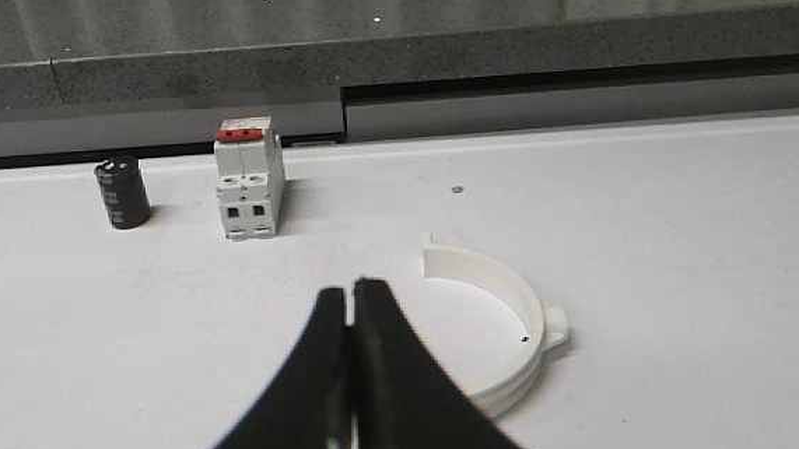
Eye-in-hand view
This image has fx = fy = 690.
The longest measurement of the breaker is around 0.083 metres.
